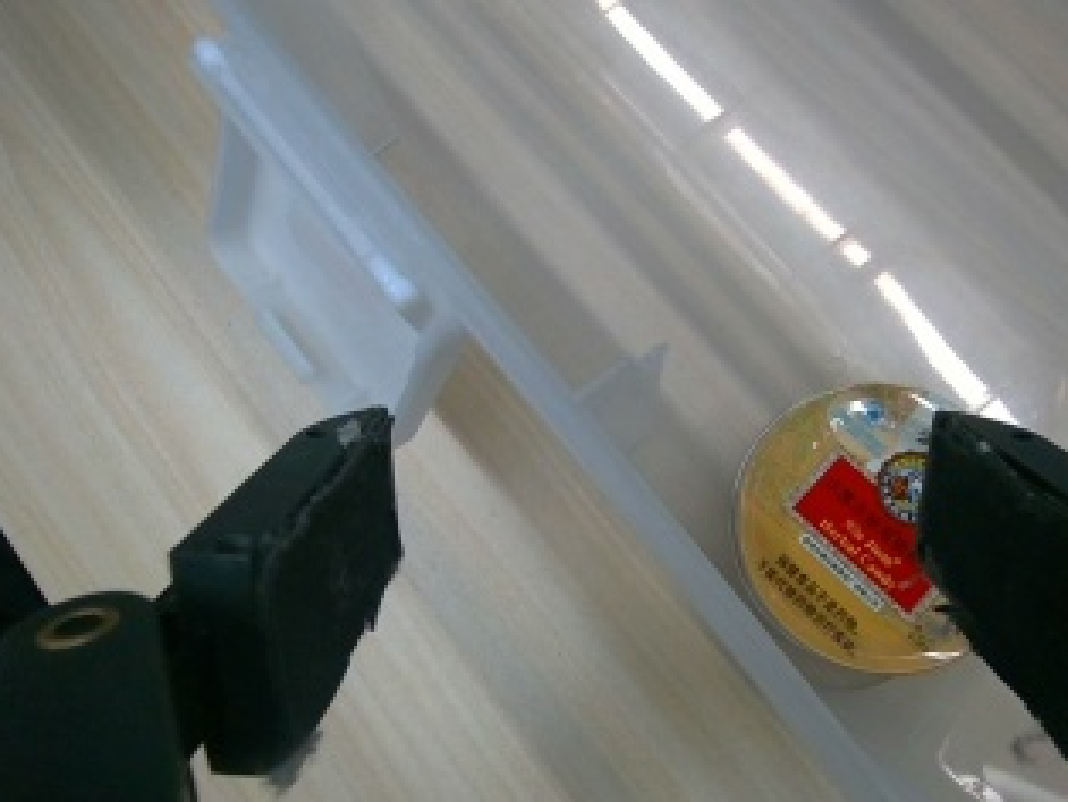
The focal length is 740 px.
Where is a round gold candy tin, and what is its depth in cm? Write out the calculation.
Location: (828, 491)
Edge pixels: (838, 390), (858, 668)
Size in pixels = √((858 - 838)² + (668 - 390)²) = 279 px
True size ≈ 6.5 cm
Depth = focal length · true size / size in pixels = 740 · 6.5 / 279 = 17.2 cm
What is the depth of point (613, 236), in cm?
22.0
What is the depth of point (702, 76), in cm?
22.9
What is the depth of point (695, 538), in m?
0.20
